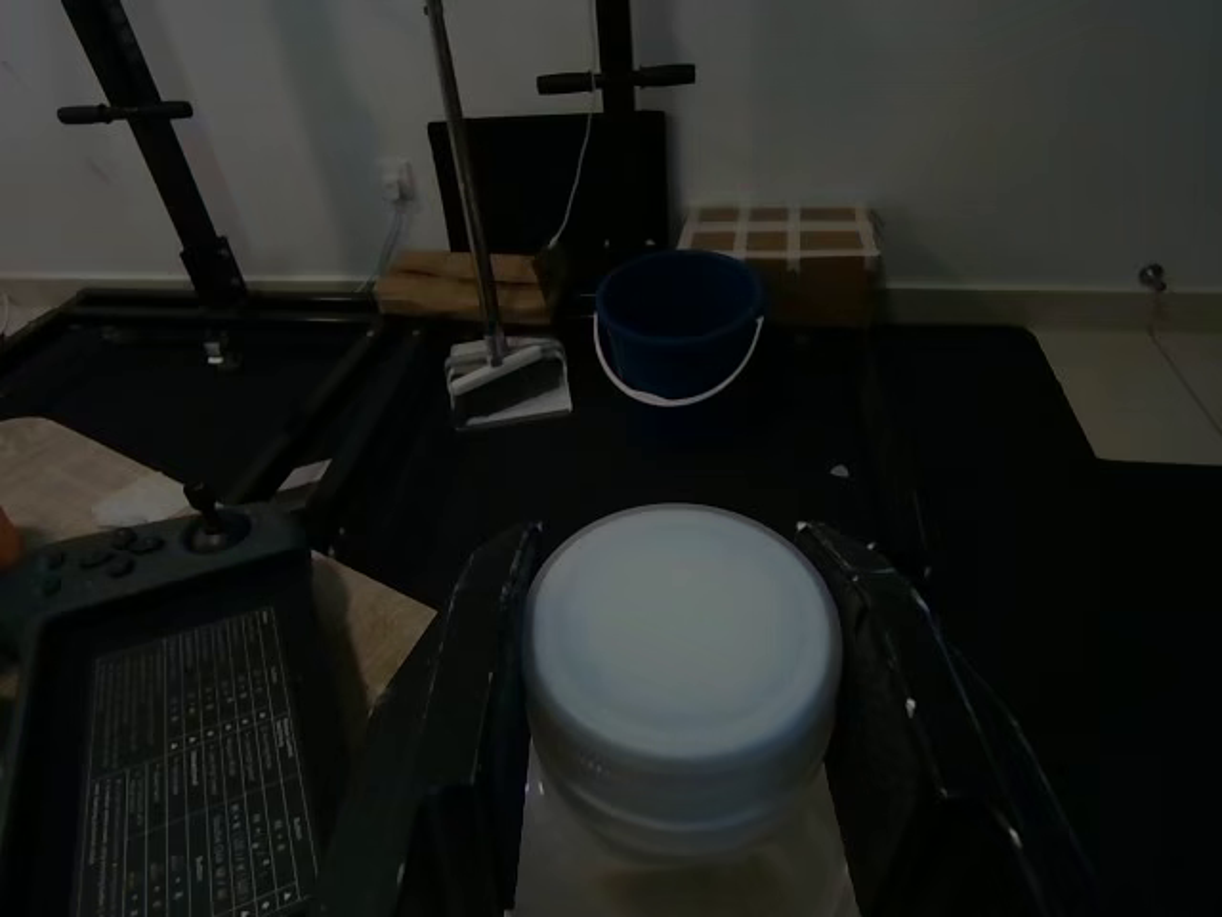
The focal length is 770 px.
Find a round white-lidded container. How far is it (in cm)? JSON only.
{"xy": [684, 629], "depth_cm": 8.0}
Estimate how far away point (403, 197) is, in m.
1.520
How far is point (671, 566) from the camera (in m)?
0.087
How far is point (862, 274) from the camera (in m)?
1.215
